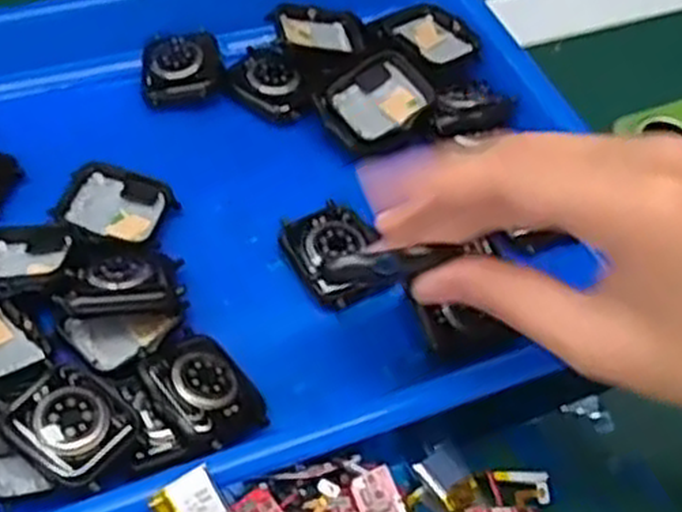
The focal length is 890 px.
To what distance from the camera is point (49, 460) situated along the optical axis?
284mm

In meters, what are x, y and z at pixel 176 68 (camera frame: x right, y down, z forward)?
(-0.076, -0.086, 0.406)

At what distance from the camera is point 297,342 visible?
348 millimetres

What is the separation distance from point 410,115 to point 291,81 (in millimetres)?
57

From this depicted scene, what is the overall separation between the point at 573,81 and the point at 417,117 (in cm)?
28.7

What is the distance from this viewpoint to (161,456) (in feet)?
1.00

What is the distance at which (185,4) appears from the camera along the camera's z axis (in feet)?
1.48

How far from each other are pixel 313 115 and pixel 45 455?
0.20 meters

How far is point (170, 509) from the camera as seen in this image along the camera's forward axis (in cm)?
27.3

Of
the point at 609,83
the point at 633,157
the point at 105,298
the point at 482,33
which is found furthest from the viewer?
the point at 609,83

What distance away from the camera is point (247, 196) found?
0.38m

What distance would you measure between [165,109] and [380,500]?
202mm

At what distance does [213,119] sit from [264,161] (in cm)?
3.5

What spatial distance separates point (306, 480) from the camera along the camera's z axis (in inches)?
11.47

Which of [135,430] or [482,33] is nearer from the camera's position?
[135,430]

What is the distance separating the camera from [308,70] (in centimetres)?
43.1

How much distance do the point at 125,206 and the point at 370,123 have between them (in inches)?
4.60

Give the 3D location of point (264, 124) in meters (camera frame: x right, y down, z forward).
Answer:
(-0.035, -0.059, 0.403)

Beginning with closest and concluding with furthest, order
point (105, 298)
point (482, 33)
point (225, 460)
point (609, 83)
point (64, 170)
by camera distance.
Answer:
point (225, 460) < point (105, 298) < point (64, 170) < point (482, 33) < point (609, 83)

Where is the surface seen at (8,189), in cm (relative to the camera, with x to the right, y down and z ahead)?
(-13.8, -2.8, 36.2)

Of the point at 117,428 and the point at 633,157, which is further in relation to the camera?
the point at 117,428

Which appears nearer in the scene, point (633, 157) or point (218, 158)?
point (633, 157)

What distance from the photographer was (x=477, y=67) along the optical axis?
0.44 metres
